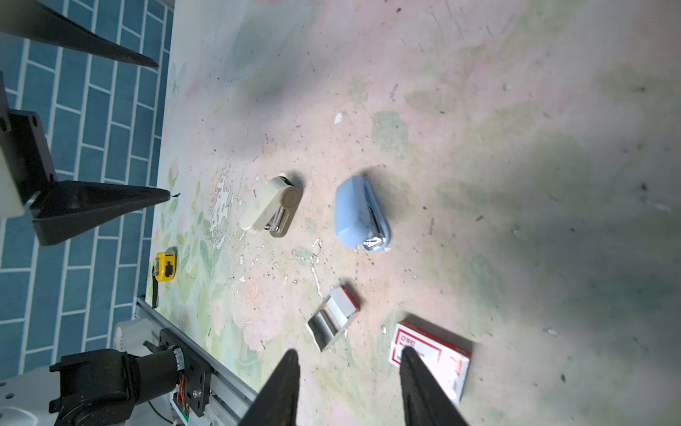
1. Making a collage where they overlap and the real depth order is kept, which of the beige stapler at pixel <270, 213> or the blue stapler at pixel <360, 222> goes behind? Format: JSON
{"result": "the beige stapler"}
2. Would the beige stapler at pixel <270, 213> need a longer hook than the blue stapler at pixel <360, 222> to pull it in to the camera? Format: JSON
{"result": "yes"}
